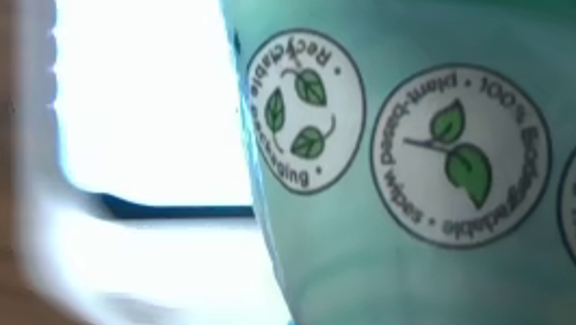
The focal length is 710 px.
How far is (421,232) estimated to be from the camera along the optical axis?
0.071 metres

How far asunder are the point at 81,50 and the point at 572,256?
137mm

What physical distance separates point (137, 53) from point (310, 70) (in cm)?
10.4

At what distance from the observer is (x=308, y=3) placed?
8.0cm

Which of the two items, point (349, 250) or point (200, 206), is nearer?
point (349, 250)

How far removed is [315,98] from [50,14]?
0.394 ft

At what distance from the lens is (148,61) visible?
0.566 ft

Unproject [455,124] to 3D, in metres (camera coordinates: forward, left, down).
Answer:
(0.070, -0.017, -0.004)

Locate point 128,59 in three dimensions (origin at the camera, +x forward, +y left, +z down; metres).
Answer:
(0.173, 0.037, -0.025)

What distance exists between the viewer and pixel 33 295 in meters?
0.241

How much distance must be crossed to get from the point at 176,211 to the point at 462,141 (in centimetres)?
11.3

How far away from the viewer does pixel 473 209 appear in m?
0.070

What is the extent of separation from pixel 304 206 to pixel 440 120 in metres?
0.018

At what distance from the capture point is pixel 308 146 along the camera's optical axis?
0.253 ft

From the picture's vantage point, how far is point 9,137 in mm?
260

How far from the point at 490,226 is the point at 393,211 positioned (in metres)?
0.010

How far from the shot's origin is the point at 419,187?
71mm

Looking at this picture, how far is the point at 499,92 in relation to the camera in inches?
2.74

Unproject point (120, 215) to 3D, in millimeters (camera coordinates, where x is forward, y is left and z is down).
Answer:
(175, 39, 12)
